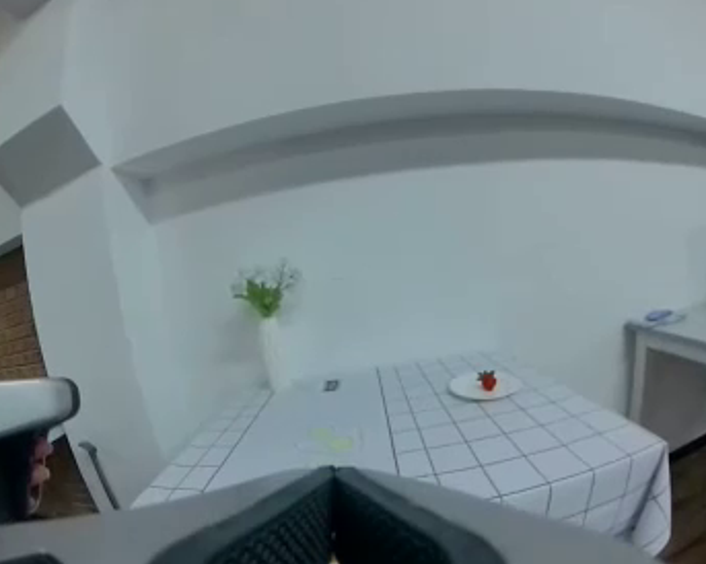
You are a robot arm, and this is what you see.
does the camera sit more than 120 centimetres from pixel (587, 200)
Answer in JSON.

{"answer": false}

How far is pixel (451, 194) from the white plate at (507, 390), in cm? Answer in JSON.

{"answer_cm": 50.4}

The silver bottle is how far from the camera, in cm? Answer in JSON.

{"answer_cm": null}

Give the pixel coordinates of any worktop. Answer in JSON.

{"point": [357, 447]}

